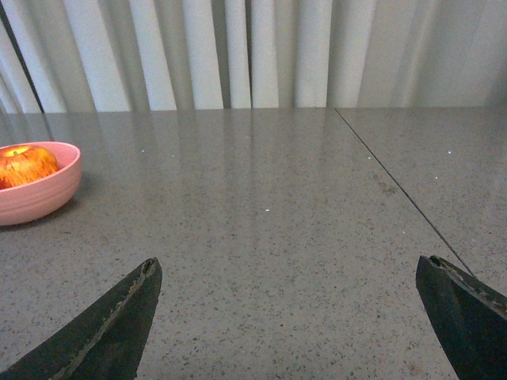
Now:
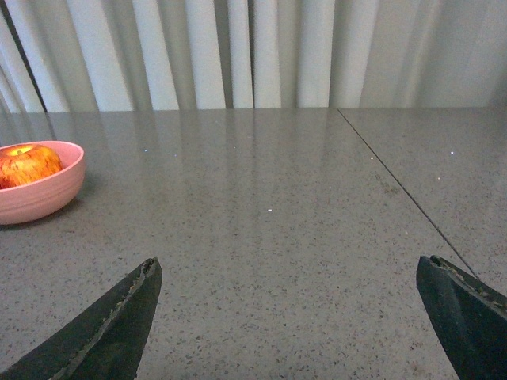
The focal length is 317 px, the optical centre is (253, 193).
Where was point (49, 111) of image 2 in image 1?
[46, 112]
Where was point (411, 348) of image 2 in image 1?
[408, 348]
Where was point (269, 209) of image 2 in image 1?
[267, 209]
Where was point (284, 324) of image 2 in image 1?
[281, 325]
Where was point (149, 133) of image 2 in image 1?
[146, 133]
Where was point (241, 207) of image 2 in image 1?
[238, 207]
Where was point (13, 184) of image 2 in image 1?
[9, 184]
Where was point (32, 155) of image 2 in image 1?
[28, 156]
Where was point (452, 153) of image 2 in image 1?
[450, 152]
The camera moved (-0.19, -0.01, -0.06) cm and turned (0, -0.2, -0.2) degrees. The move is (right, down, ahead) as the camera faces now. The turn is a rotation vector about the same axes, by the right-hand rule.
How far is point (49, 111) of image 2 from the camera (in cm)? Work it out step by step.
Match in image 1: (46, 112)
Lens distortion: small
With the camera's turn undone = (46, 112) rotated by (0, 0.2, 0.2) degrees = (48, 111)
Parallax in x = 48 - 49 = -1 px, too small to triangulate
Estimated depth ≈ 69.2 cm
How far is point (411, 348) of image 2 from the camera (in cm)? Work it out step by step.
Match in image 1: (408, 348)
Lens distortion: small
With the camera's turn undone = (408, 348) rotated by (0, 0.2, 0.2) degrees = (409, 349)
Parallax in x = 409 - 411 = -2 px, too small to triangulate
Estimated depth ≈ 20.1 cm
